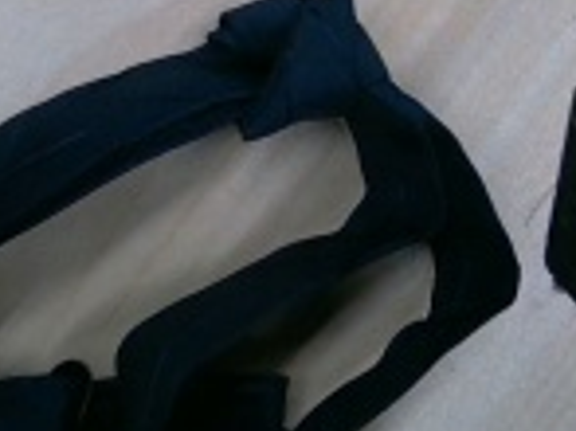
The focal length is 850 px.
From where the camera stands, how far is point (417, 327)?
134mm

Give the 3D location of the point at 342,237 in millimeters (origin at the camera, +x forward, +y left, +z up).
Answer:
(131, -8, -3)

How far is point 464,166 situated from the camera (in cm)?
11.8

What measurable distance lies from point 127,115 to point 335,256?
0.037m

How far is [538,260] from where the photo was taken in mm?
138

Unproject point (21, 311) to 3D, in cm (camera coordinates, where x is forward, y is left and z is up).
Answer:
(12.8, 4.1, -1.5)

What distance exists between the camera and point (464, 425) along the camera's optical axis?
136mm

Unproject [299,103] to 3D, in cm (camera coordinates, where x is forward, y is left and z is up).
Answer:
(12.5, -0.1, 1.6)

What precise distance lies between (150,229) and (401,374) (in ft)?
0.142

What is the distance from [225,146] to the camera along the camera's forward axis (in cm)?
13.2

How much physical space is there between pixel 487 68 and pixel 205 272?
0.180 feet

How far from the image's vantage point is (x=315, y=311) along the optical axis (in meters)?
0.133

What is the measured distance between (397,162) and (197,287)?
35mm

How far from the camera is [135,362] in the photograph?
11.8 cm

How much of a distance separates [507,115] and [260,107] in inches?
1.60

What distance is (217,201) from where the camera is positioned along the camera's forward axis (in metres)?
0.132

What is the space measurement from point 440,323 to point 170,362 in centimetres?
4.2

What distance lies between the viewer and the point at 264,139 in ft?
0.436
